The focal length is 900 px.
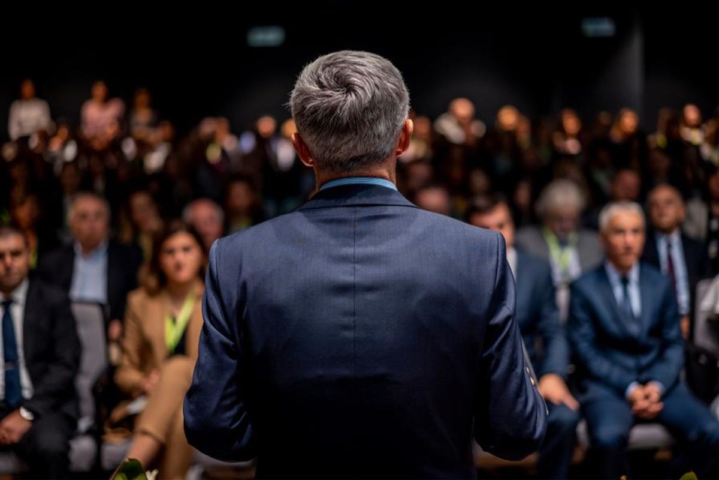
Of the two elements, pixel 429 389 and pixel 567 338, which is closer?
pixel 429 389

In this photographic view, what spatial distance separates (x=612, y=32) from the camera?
45.4 feet

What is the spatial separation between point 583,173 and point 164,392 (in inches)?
189

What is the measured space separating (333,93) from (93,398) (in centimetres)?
262

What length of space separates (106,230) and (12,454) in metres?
2.08

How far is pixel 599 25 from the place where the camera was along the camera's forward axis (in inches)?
559

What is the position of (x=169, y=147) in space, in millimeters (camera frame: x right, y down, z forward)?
(-1900, -927, 9047)

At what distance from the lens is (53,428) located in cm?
347

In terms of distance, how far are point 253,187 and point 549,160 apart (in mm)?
3124

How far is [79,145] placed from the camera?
786 cm

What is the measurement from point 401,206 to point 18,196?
17.6 ft

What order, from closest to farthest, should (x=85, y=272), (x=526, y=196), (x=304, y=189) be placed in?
(x=85, y=272), (x=526, y=196), (x=304, y=189)

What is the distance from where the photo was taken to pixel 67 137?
339 inches

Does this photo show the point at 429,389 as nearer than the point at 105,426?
Yes

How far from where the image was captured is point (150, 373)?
389cm

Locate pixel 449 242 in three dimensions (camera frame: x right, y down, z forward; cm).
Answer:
(14, 0, 141)

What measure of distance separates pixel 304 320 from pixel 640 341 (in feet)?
9.30

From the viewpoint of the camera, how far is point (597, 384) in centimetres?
382

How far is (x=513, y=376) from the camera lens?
1.42 meters

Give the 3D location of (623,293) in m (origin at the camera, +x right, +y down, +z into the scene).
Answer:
(1.16, 0.23, 3.96)

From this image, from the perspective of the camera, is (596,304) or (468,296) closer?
(468,296)

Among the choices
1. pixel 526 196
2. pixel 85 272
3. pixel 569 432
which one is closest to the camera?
pixel 569 432

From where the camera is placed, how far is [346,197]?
1431 mm
